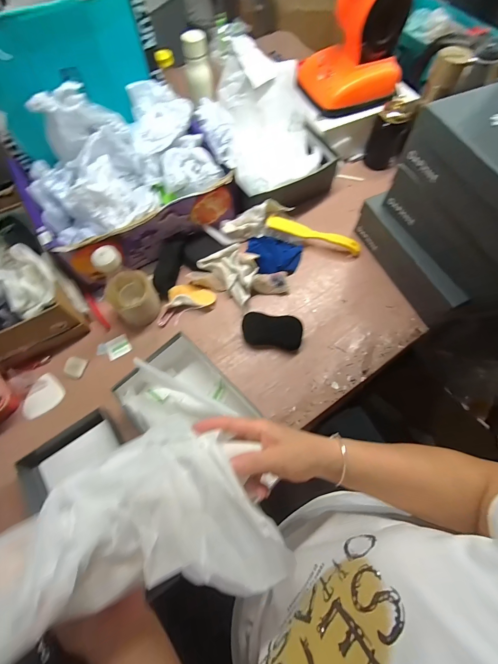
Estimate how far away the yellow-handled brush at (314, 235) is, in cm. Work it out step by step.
Edge pixels: (266, 219), (360, 250)
Physical size parallel to the image plane: about 22.8 cm
Apparent size = sqrt((360 - 266)^2 + (250 - 219)^2) = 99 px
Focal length: about 290 px
Depth = focal length * physical size / apparent size = 290 * 22.8 / 99 = 66.8 cm
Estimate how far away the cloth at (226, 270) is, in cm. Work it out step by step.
Edge pixels: (198, 261), (245, 305)
Physical size parallel to the image plane: about 14.2 cm
Apparent size = sqrt((245 - 198)^2 + (305 - 261)^2) = 64 px
Depth = focal length * physical size / apparent size = 290 * 14.2 / 64 = 64.3 cm
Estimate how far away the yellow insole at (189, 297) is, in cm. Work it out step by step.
Edge pixels: (168, 295), (216, 297)
Physical size parallel to the image plane: about 10.5 cm
Apparent size = sqrt((216 - 168)^2 + (297 - 295)^2) = 48 px
Depth = focal length * physical size / apparent size = 290 * 10.5 / 48 = 63.4 cm
